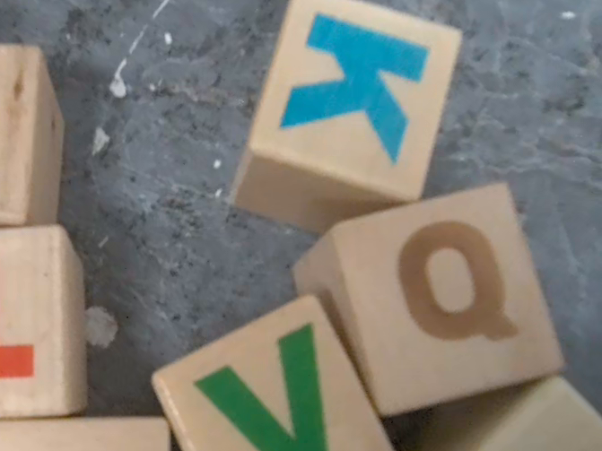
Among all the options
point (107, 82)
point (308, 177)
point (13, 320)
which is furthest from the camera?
point (107, 82)

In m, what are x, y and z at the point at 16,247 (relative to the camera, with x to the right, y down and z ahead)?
(-0.046, 0.003, 0.092)

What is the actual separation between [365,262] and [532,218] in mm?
56

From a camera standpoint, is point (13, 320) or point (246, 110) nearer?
point (13, 320)

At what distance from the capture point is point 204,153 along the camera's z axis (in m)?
0.135

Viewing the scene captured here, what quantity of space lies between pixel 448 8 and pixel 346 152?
2.43 inches

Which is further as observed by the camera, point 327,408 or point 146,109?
point 146,109

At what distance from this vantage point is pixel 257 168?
0.111 m

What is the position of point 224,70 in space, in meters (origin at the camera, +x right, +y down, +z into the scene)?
(-0.018, -0.032, 0.141)

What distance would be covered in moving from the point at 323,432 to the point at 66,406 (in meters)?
0.041

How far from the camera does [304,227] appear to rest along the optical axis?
13.1 centimetres

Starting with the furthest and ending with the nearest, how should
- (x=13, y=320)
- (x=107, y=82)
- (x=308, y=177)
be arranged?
1. (x=107, y=82)
2. (x=308, y=177)
3. (x=13, y=320)

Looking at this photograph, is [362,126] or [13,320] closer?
[13,320]

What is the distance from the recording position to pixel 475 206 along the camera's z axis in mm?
110

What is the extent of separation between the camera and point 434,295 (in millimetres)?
106

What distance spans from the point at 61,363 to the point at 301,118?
0.055 meters

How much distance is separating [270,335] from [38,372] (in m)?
0.038

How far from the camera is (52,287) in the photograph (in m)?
0.092

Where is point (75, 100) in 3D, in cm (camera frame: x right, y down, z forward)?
(-5.0, -2.6, 13.1)

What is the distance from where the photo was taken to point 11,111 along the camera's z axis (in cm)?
9.8

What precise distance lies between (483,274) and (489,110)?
53mm

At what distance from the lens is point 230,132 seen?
13.7 centimetres

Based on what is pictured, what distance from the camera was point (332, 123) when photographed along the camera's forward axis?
0.109 meters
